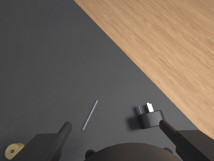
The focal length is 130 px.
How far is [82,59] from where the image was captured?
32.5 centimetres

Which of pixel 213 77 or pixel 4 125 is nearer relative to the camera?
pixel 4 125

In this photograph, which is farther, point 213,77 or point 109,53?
point 213,77

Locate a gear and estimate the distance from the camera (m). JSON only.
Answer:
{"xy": [13, 150], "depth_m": 0.235}

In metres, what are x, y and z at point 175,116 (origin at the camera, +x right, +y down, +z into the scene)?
(0.147, 0.077, 0.282)

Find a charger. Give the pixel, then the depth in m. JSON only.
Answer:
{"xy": [149, 117], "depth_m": 0.238}

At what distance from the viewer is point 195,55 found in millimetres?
1233

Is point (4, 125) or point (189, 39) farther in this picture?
point (189, 39)

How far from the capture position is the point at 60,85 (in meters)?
0.296

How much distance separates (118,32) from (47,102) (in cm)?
116.4

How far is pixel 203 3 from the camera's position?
1.517 meters

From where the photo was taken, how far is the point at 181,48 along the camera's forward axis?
1.255 meters

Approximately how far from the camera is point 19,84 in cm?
29.3

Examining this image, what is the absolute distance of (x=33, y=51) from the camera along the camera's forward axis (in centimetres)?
32.7

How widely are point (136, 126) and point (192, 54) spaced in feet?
4.155

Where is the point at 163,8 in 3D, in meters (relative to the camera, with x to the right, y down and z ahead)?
(0.624, -0.792, 1.452)

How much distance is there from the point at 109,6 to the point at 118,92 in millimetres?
1407

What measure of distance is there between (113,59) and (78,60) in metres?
0.087

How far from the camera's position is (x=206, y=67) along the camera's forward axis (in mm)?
1187
